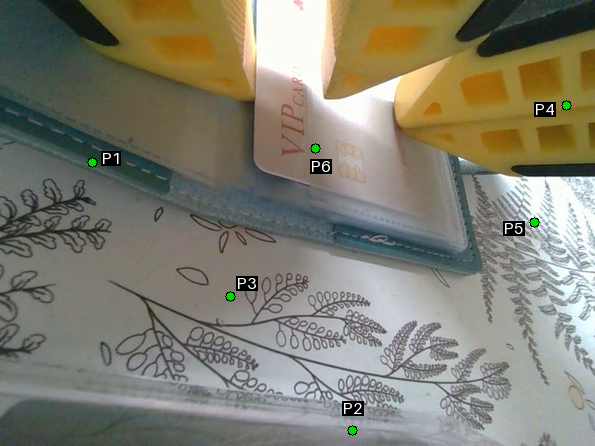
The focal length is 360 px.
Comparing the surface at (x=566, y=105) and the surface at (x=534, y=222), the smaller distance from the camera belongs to the surface at (x=566, y=105).
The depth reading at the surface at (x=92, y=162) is 0.069 metres.
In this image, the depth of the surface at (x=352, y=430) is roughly 0.075 metres.
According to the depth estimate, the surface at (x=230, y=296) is 0.074 metres from the camera.
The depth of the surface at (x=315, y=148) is 0.093 metres.
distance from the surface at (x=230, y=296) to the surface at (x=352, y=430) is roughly 0.038 metres
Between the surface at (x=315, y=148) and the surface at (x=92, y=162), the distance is 0.051 metres.
